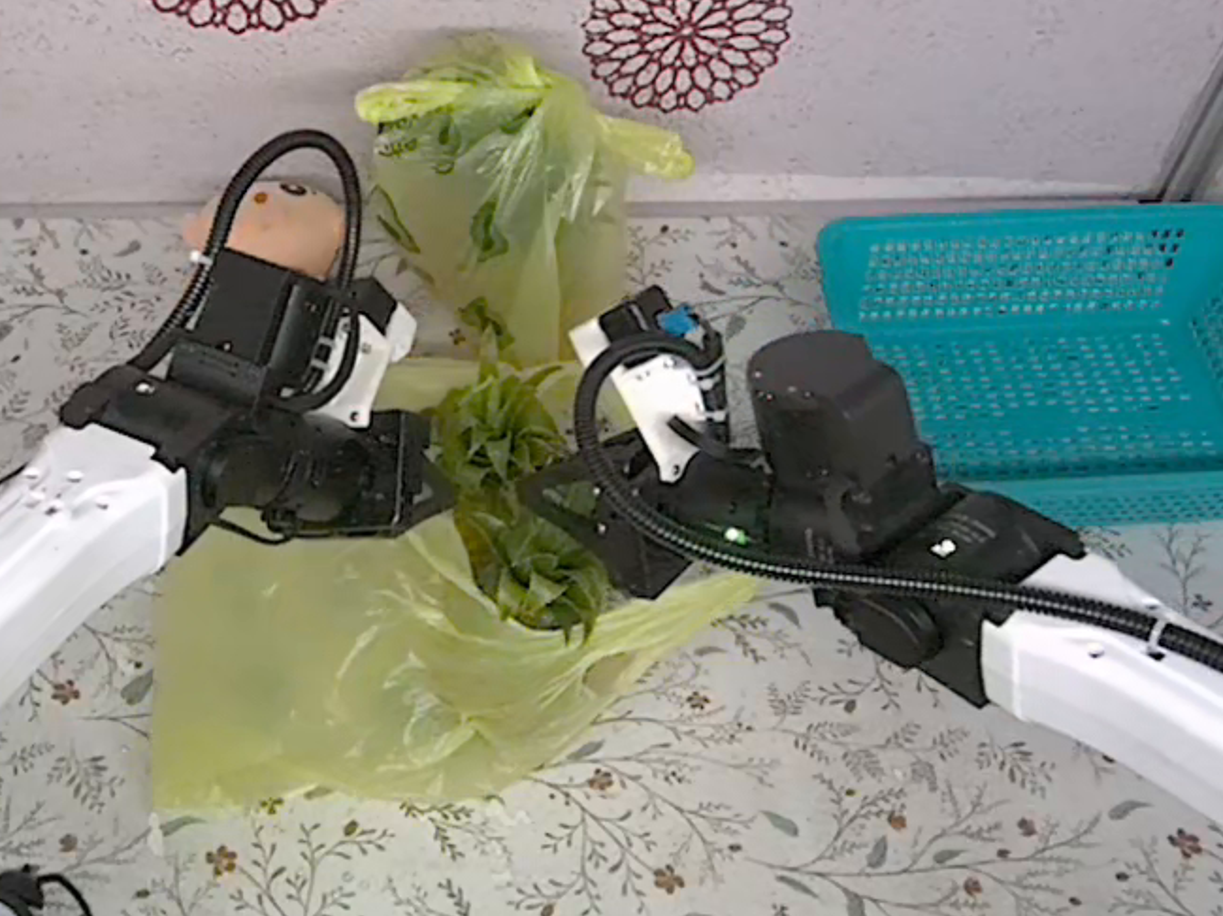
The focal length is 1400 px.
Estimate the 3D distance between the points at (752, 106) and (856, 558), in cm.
66.7
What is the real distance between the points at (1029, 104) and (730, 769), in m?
0.649
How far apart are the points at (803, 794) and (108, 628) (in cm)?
48.5
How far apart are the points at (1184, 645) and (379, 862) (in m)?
0.520
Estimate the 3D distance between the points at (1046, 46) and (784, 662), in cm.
57.0
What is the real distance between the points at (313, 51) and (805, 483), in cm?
66.6
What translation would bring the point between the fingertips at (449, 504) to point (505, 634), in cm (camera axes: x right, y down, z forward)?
3.2, 6.6, -6.6
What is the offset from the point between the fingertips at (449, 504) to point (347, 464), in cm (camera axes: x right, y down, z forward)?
-5.5, -3.2, -9.9
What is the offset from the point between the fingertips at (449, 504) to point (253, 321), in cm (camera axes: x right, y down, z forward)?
-9.6, -10.8, -17.1
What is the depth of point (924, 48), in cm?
116.0
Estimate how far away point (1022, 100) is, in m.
1.202
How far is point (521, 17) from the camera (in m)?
1.142
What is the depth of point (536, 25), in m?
1.146
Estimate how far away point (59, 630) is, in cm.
55.7
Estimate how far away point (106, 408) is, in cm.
63.1
